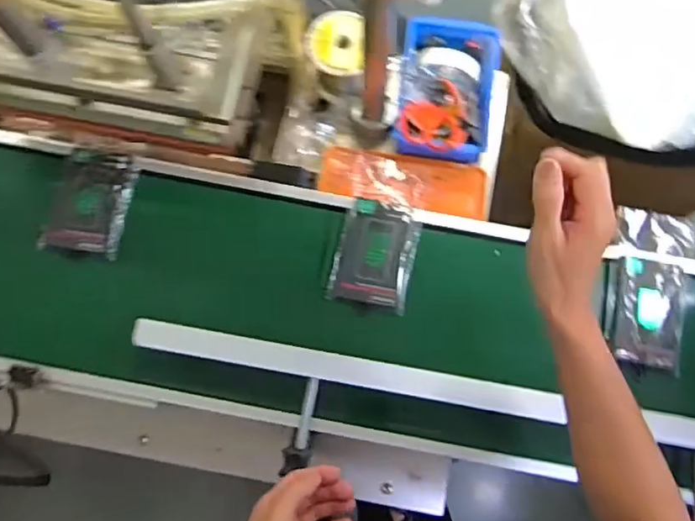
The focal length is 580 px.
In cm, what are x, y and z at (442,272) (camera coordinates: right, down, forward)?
(13.5, 1.7, 82.0)

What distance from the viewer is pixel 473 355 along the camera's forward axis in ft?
2.658

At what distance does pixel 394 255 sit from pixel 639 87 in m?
0.682

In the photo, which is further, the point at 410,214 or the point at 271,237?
the point at 271,237

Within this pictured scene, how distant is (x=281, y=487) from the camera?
1.710 feet

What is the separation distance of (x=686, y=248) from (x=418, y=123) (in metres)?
0.380

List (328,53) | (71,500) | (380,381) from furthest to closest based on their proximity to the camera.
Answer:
1. (71,500)
2. (328,53)
3. (380,381)

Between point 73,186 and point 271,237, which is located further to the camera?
point 271,237

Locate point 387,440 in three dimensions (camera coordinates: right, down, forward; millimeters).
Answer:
(47, 209, 676)

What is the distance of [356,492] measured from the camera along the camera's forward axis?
738mm

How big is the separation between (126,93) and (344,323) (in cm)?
42.4

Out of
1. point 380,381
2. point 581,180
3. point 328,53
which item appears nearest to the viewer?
point 581,180

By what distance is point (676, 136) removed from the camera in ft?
3.380

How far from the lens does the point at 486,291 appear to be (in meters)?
0.796

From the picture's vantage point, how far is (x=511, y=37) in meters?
1.024

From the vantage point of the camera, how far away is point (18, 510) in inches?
54.17

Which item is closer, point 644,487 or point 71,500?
point 644,487

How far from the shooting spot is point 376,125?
2.732 feet

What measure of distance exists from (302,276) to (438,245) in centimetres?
20.2

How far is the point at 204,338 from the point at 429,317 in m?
0.318

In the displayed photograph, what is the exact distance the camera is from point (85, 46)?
1.913ft

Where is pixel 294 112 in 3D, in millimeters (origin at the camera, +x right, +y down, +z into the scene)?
(-74, -211, 838)

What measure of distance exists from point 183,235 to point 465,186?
1.333 feet
